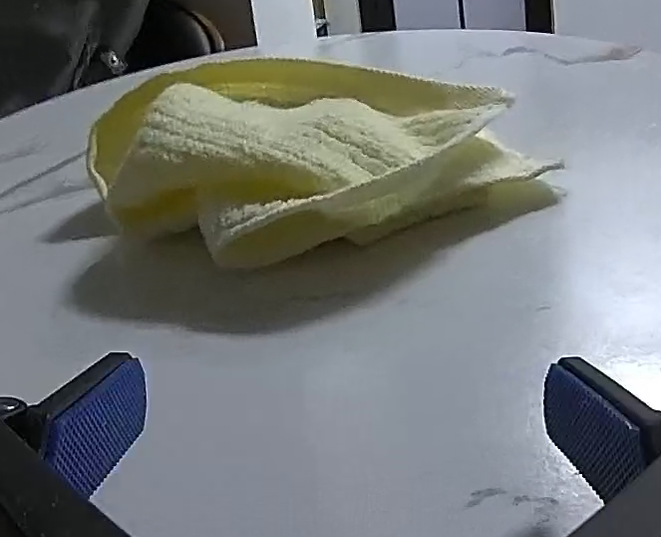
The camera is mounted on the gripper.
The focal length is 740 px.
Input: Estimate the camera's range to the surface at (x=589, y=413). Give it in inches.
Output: 5 in.
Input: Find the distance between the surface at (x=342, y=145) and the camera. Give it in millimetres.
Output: 279 mm.
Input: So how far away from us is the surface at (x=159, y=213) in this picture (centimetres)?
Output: 29 cm.
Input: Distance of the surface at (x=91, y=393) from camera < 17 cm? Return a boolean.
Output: True
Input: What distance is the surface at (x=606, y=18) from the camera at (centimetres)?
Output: 195 cm.
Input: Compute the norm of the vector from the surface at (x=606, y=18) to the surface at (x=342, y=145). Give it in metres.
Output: 1.97 m.
